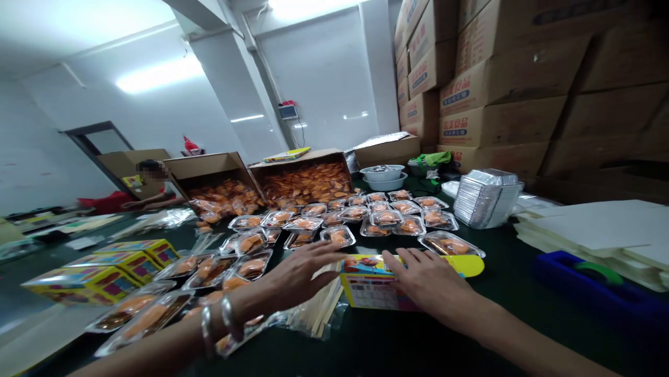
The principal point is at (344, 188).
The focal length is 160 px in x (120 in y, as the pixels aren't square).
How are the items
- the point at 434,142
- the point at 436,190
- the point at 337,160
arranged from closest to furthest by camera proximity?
the point at 436,190, the point at 337,160, the point at 434,142

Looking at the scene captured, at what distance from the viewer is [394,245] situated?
1.794ft

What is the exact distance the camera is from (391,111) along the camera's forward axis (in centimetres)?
180.3

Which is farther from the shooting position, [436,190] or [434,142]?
[434,142]

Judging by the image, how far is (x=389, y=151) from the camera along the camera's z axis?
69.81 inches

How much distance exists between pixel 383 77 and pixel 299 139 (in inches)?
50.13

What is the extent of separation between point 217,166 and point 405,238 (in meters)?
1.148

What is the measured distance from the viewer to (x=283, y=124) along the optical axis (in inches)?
77.55

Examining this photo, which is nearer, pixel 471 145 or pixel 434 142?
pixel 471 145

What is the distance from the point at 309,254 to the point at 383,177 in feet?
2.539

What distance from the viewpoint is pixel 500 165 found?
2.891 feet

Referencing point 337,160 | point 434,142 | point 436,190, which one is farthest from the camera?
point 434,142

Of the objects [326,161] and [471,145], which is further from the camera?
[326,161]

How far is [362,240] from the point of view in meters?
0.527

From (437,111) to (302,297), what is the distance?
1478mm

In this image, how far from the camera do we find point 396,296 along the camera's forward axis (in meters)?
0.288

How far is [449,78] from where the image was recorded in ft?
3.031

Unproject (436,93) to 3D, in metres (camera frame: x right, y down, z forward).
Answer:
(0.606, -0.831, 1.088)

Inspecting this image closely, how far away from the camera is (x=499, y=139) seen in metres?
0.802

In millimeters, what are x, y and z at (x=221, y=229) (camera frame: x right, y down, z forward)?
(-645, 289, 858)

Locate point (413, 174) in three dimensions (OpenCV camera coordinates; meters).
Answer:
(0.549, -0.140, 1.310)

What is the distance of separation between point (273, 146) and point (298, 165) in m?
1.124

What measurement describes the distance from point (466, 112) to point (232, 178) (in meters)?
1.587
